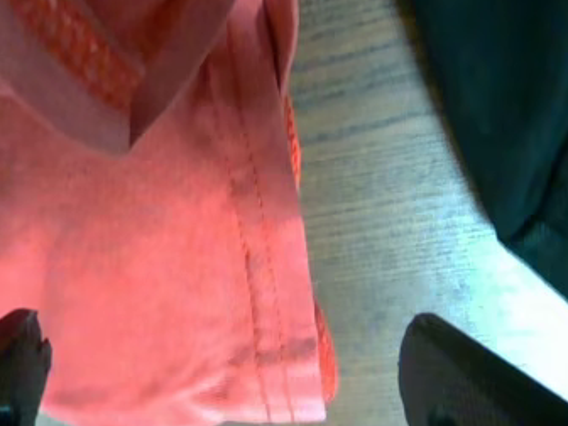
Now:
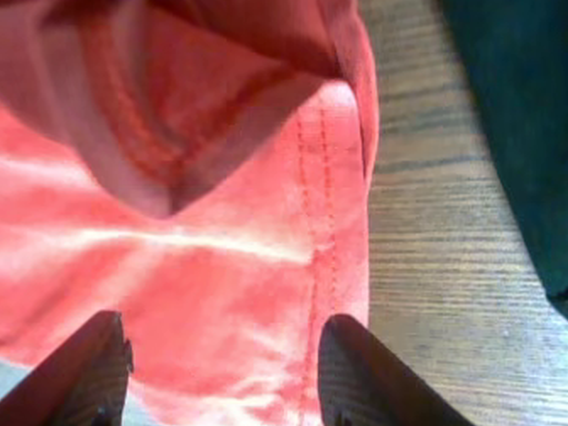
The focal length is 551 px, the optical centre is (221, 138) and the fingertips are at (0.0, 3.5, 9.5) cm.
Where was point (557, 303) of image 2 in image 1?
[510, 245]
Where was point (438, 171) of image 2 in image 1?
[386, 132]
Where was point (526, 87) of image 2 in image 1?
[475, 31]
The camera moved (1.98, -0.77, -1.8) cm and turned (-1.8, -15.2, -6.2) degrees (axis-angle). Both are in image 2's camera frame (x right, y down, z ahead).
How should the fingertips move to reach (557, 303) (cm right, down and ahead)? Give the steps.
Same point in image 1: (510, 245)
Lens distortion: small
Without the rotation = (510, 245) rotated by (1.8, 15.2, 6.2) degrees = (712, 292)
Shift in x = 712 - 557 = 155 px
Pixels from centre = 712 - 221 = 491 px
Depth = (focal length * move right - pixels from centre * move ahead) / shift = (551 * 1.98 - 491 * (-1.8)) / 155 = (1090.98 - (-883.8)) / 155 = 1974.78 / 155 = 12.7 cm
Right of the camera = (x - centre x) * depth / focal length = (557 - 221) * 12.7 / 551 = 7.7 cm
Down from the camera = (y - centre y) * depth / focal length = (303 - 138) * 12.7 / 551 = 3.8 cm
Offset = (right, down, depth) - fingertips = (7.7, 3.8, 12.7) - (0.0, 3.5, 9.5) = (7.7, 0.3, 3.2) cm
Between the fingers? no
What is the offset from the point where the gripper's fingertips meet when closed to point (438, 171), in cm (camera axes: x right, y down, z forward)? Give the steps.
Same point in image 1: (386, 132)
Lens distortion: small
Without the rotation = (386, 132) rotated by (1.8, 15.2, 6.2) degrees = (564, 142)
Shift in x = 564 - 438 = 126 px
Pixels from centre = 564 - 221 = 343 px
Depth = (focal length * move right - pixels from centre * move ahead) / shift = (551 * 1.98 - 343 * (-1.8)) / 126 = (1090.98 - (-617.4)) / 126 = 1708.38 / 126 = 13.6 cm
Right of the camera = (x - centre x) * depth / focal length = (438 - 221) * 13.6 / 551 = 5.4 cm
Down from the camera = (y - centre y) * depth / focal length = (171 - 138) * 13.6 / 551 = 0.8 cm
Offset = (right, down, depth) - fingertips = (5.4, 0.8, 13.6) - (0.0, 3.5, 9.5) = (5.4, -2.7, 4.1) cm
Between the fingers? no
